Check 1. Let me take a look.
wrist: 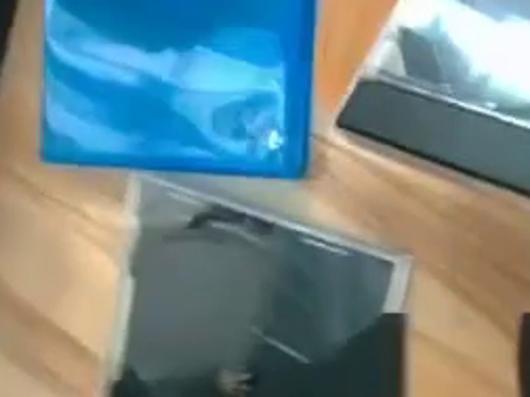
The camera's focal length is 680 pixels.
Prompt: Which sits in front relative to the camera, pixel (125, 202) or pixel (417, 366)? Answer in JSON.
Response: {"estimate": "pixel (417, 366)"}

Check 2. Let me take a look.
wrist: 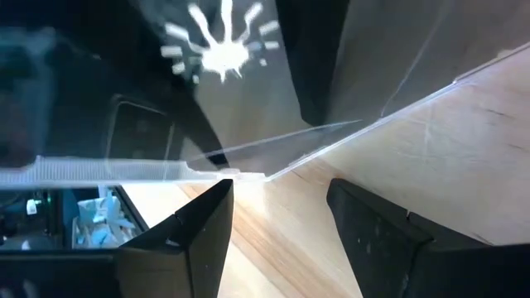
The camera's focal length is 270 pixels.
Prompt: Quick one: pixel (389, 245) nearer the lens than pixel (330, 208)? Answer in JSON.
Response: {"estimate": true}

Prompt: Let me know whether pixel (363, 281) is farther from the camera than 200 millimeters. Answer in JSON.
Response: {"estimate": false}

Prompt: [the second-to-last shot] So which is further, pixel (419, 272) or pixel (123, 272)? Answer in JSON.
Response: {"estimate": "pixel (123, 272)"}

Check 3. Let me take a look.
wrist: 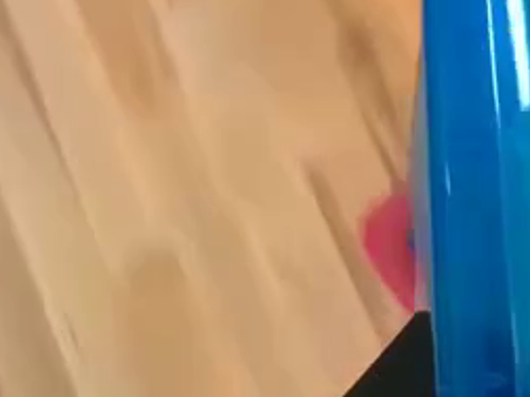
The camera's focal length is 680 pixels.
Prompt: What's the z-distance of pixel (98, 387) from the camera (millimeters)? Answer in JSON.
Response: {"estimate_mm": 413}

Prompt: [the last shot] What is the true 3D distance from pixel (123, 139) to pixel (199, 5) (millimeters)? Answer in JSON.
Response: {"estimate_mm": 93}

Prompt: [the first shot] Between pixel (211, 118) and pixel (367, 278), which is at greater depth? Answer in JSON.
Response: {"estimate": "pixel (211, 118)"}

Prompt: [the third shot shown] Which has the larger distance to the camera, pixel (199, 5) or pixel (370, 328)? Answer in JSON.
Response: {"estimate": "pixel (199, 5)"}

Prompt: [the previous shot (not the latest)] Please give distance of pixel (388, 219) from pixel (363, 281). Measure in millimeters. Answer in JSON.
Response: {"estimate_mm": 26}

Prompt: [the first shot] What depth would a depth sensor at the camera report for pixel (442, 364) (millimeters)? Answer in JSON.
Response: {"estimate_mm": 210}

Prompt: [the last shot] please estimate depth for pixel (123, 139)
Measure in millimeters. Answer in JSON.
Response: {"estimate_mm": 438}

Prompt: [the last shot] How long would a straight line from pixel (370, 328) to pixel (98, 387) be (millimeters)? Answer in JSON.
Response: {"estimate_mm": 163}

